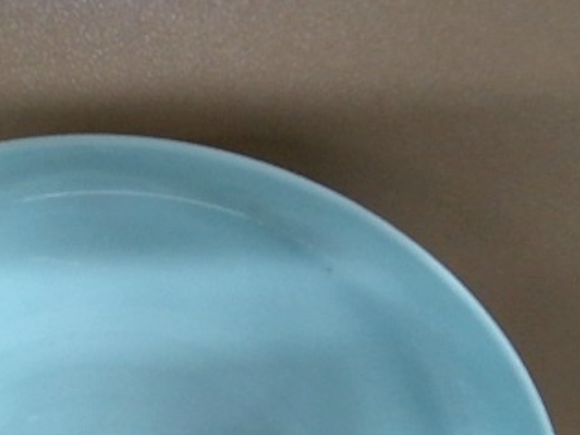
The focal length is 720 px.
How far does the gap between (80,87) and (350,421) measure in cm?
8.7

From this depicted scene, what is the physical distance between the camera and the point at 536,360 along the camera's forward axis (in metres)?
0.157

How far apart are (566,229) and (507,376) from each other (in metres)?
0.033

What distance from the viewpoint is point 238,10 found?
134 millimetres

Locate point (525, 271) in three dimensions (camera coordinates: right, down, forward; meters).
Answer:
(0.048, 0.011, 0.152)

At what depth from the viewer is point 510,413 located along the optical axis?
14.3cm

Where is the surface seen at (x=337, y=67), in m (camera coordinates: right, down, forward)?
(0.008, -0.028, 0.139)

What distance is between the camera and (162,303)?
0.139m

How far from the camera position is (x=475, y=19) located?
141 mm

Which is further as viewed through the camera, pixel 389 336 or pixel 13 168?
pixel 389 336

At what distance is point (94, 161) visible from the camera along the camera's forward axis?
124 mm

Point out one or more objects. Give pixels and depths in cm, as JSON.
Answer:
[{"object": "blue plate", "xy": [98, 305], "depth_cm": 13.7}]

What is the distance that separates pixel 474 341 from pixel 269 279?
0.040 metres

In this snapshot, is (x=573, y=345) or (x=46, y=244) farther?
(x=573, y=345)

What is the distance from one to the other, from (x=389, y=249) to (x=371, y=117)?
0.087ft

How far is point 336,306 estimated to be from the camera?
5.63 inches

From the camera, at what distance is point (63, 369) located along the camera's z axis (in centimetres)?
13.9
